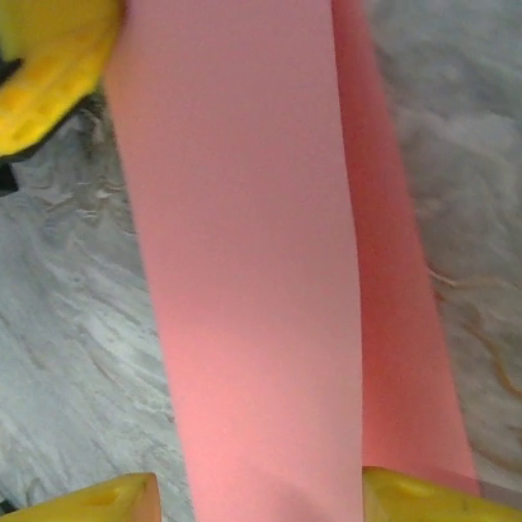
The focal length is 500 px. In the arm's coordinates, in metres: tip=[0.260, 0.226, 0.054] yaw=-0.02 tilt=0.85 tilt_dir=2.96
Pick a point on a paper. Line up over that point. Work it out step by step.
Paper: at (221, 89)
Spot straight below the gripper: (379, 417)
Gap right in the image ≈ -0.051 m
Gap up in the image ≈ 0.076 m
Image right, in the arm's axes = (cos(yaw), sin(yaw)) = (cos(-0.02), sin(-0.02)) = (1.000, -0.020)
Image up, in the arm's axes = (-sin(yaw), cos(yaw)) = (0.020, 1.000)
Move = gap right · image right + gap up · image up = -0.051 · (1.000, -0.020) + 0.076 · (0.020, 1.000) = (-0.049, 0.077) m
New position = tip + move = (0.260, 0.226) + (-0.049, 0.077) = (0.211, 0.303) m
Distance to move = √((-0.049)² + 0.077²) = 0.091 m
Lined up before the move (within 0.02 m)? 0.091 ≥ 0.02, so no
